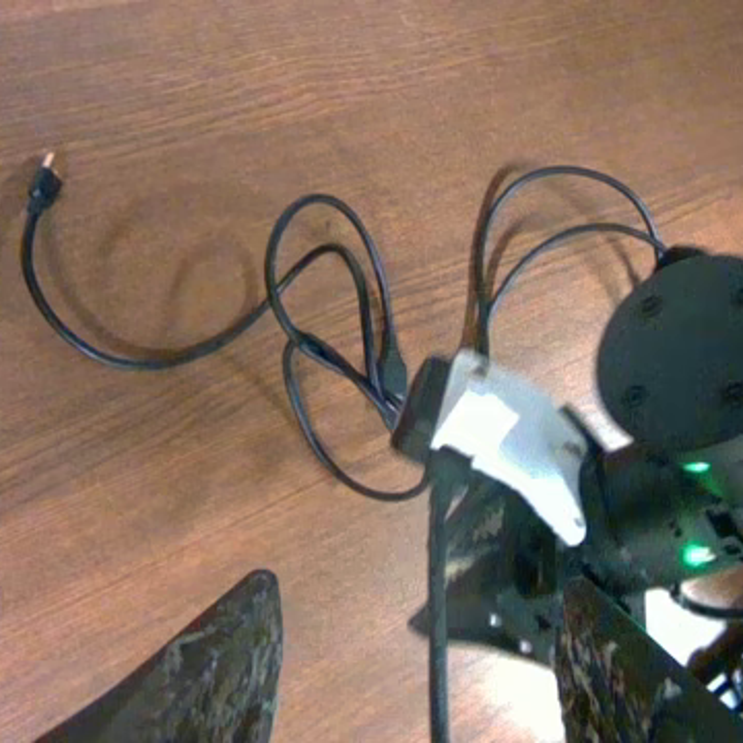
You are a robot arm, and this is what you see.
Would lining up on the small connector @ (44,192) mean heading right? no
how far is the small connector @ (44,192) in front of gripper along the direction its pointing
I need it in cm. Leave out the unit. 33.0
